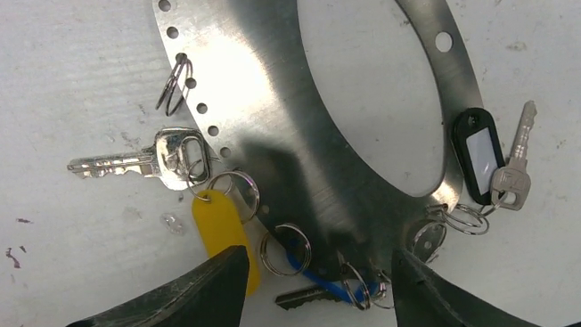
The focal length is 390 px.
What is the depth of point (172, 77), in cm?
15.0
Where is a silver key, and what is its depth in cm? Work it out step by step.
Position in the image: (161, 160)
Edge pixels: (76, 159), (207, 159)
Size in the image = 207 - 76 = 131 px
Actual size ≈ 4.9 cm
Distance from the camera = focal length × actual size / size in the image = 390 × 4.9 / 131 = 14.6 cm
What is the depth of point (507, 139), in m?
0.187
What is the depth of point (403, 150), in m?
0.177
